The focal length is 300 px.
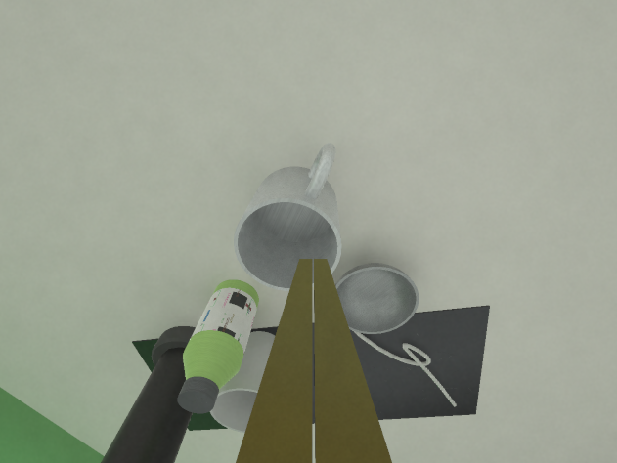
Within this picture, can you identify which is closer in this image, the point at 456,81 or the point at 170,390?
the point at 456,81

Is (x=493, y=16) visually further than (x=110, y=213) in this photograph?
No

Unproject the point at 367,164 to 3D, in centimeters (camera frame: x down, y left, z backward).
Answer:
(-6.1, -5.4, -27.2)

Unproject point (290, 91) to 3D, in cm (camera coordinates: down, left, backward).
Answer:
(-11.6, 1.5, -24.6)

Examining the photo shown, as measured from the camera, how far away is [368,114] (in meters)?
0.25

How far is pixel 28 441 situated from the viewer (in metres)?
0.53

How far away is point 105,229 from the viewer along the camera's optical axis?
1.042 feet

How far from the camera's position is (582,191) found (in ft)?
0.90

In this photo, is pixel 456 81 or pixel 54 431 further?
pixel 54 431

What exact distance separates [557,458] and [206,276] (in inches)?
24.77

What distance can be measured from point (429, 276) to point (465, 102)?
17.7cm

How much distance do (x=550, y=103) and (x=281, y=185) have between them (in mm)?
229

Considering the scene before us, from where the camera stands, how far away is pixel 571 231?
294mm

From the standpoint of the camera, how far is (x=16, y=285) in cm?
36.2

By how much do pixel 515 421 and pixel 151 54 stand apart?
642mm

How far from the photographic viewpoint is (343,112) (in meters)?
0.25

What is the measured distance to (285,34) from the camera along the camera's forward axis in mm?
228
